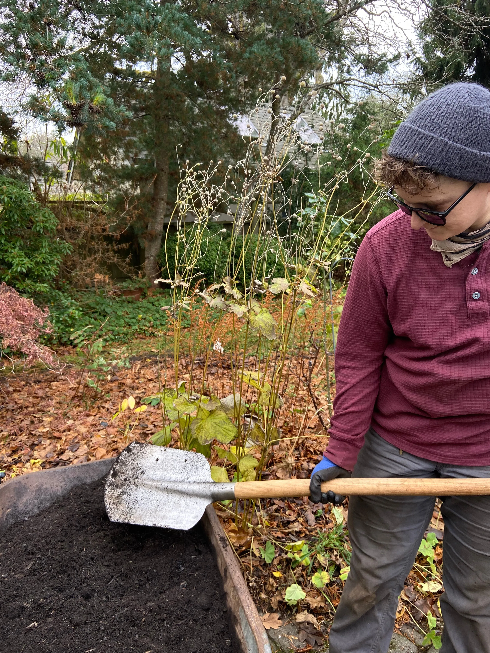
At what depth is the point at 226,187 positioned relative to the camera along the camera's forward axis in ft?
25.7

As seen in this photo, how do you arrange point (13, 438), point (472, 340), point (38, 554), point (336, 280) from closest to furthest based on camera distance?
1. point (472, 340)
2. point (38, 554)
3. point (13, 438)
4. point (336, 280)

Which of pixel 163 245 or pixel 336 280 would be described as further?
pixel 163 245

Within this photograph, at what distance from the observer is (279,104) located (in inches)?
74.1

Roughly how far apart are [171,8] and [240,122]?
253 cm

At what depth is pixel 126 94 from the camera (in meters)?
6.76

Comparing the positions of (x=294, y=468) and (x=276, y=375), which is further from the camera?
(x=294, y=468)

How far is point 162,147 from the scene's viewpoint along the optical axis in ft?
23.7

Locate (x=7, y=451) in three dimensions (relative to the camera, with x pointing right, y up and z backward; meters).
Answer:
(-1.71, -0.90, -3.06)

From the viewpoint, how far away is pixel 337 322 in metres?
3.34

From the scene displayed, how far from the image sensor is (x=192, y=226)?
82.3 inches

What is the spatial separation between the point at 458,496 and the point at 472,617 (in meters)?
0.37

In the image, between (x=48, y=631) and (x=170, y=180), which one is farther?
(x=170, y=180)

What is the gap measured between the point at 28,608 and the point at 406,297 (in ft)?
5.29

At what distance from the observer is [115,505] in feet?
5.65

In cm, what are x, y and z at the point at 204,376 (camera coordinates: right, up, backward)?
(-21, -25, -216)

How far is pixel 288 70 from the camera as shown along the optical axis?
6574mm

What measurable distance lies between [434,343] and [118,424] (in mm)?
2790

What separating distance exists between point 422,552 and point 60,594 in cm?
168

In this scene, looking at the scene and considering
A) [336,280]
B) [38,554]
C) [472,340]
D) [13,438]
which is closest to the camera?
[472,340]

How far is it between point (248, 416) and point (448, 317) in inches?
51.7

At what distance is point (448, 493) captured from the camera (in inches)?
48.9

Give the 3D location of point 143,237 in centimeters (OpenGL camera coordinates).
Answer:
(-188, 164, -785)
